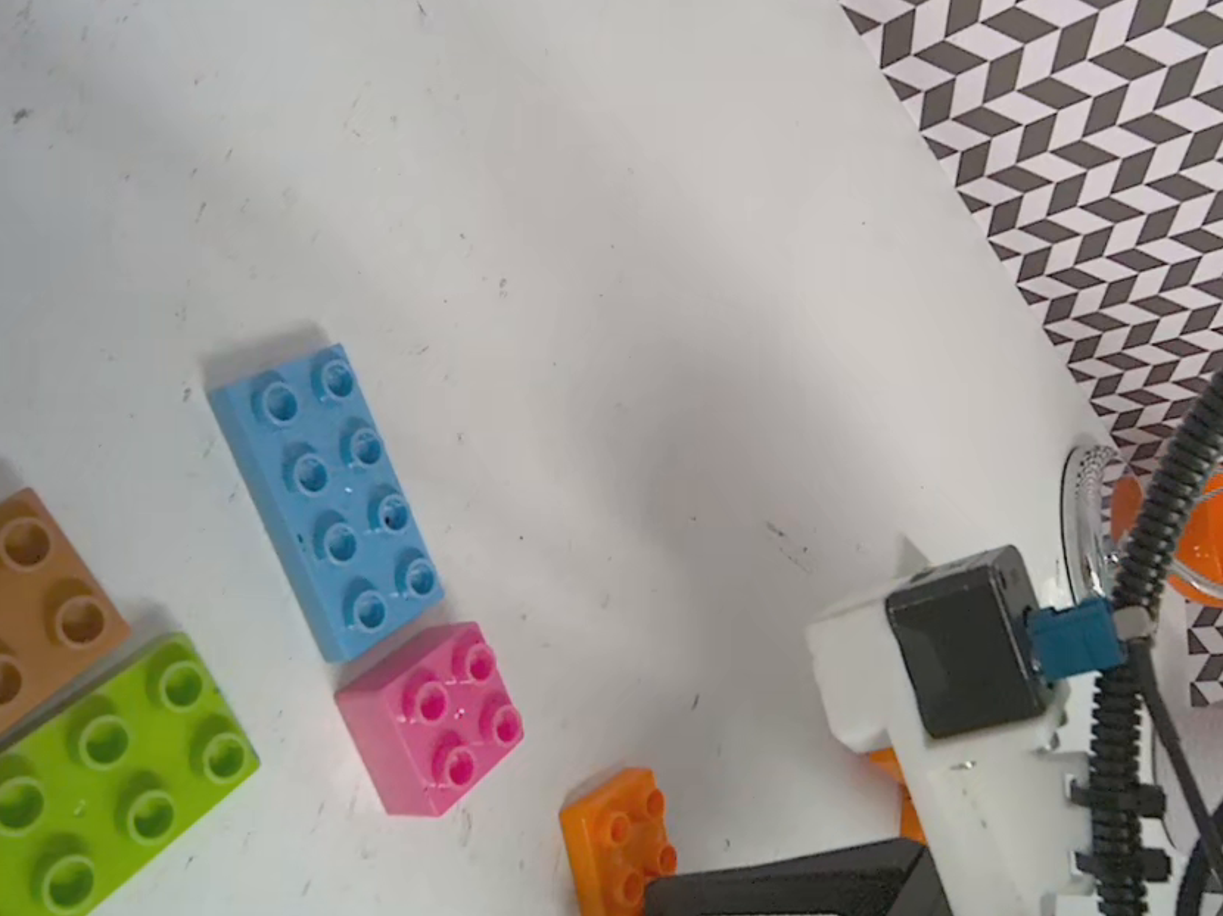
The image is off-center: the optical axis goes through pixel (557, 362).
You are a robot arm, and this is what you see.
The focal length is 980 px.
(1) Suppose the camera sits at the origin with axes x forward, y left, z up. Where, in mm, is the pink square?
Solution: (234, 48, -64)
